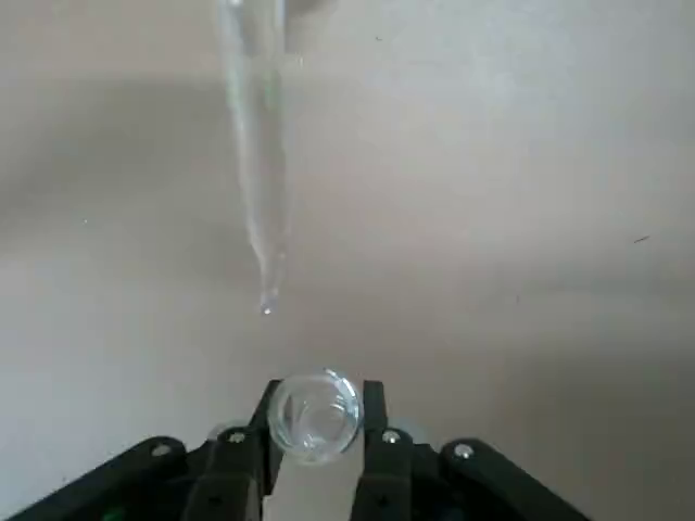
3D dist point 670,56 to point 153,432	49 centimeters.
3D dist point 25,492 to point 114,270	16 centimeters.
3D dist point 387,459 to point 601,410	26 centimeters.
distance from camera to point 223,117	33 centimeters.
